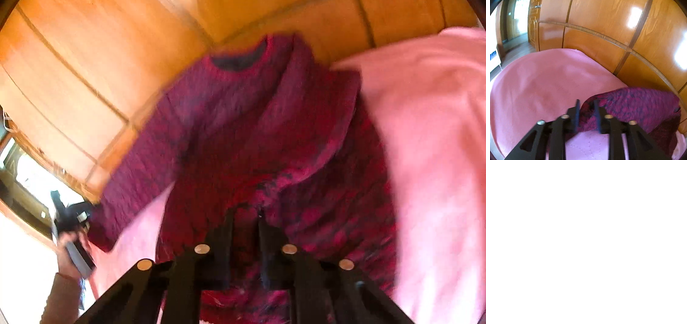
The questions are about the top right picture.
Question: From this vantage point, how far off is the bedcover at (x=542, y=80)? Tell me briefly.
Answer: Approximately 19.9 cm.

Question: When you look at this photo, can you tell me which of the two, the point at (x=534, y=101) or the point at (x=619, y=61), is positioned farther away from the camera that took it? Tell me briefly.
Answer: It would be the point at (x=619, y=61).

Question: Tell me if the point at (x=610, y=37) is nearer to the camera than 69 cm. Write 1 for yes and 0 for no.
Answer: 1

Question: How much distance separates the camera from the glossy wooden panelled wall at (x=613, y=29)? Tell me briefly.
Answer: Its depth is about 28.4 cm.

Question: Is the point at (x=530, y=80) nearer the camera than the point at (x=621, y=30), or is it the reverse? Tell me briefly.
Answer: That would be the point at (x=530, y=80).

